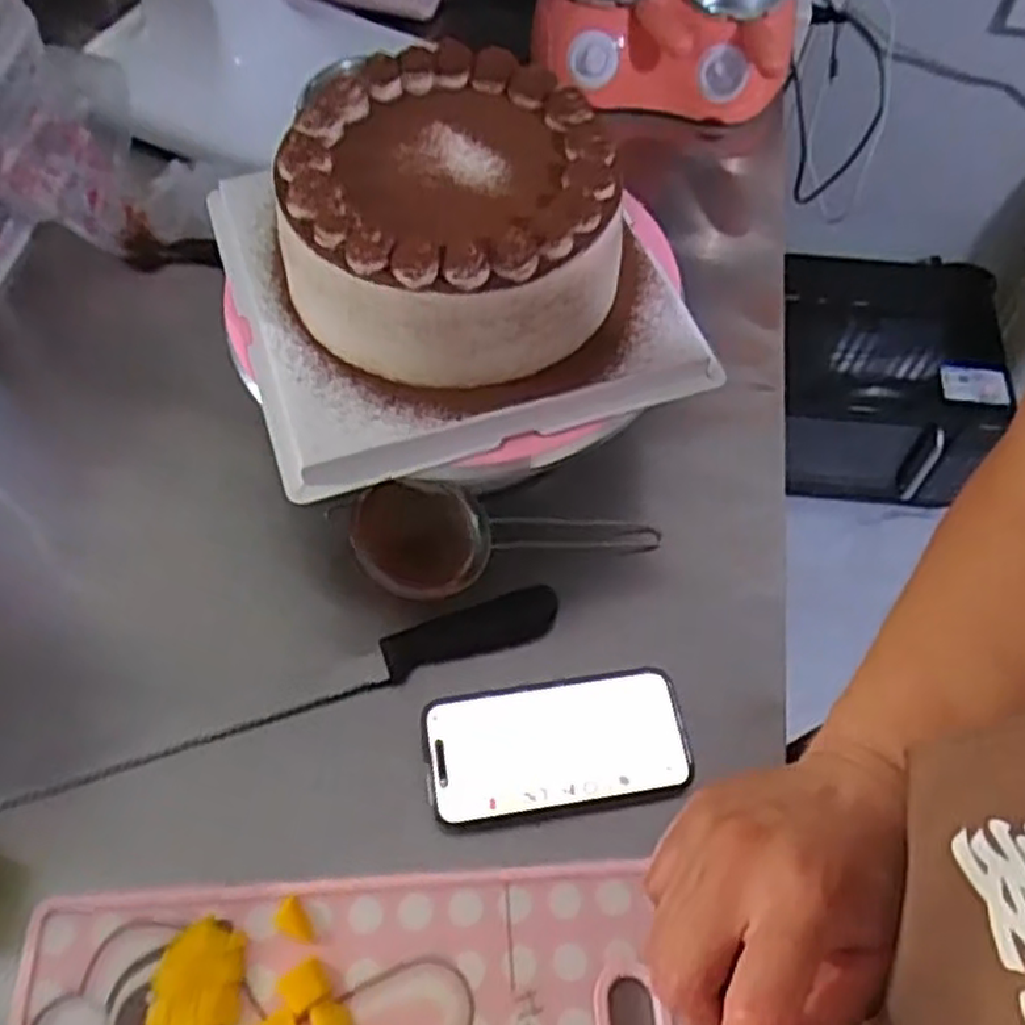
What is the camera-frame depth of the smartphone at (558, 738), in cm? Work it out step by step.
Edges: (428, 767), (683, 725)
True size parallel to the image plane ≈ 15.8 cm
Apparent size = sqrt((683 - 428)^2 + (767 - 725)^2) = 258 px
Focal length ≈ 950 px
Distance from the camera = focal length * true size / apparent size = 950 * 15.8 / 258 = 58.2 cm
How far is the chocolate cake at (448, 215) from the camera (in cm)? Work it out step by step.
Edges: (277, 215), (622, 215)
True size parallel to the image plane ≈ 20.7 cm
Apparent size = 622 - 277 = 345 px
Distance from the camera = focal length * true size / apparent size = 950 * 20.7 / 345 = 57.0 cm
